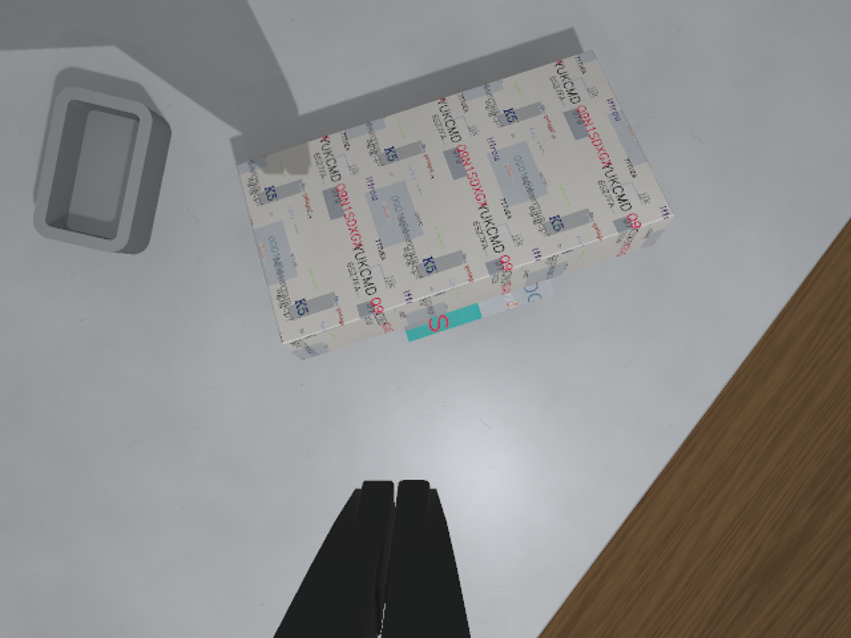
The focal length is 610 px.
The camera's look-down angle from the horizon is 86 deg.
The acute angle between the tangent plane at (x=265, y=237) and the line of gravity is 69 deg.
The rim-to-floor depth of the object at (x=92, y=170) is 19 mm.
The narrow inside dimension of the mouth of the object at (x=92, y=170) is 34 mm.
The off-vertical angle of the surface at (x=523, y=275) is 22 deg.
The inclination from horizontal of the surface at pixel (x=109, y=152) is 0 deg.
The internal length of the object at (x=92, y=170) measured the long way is 61 mm.
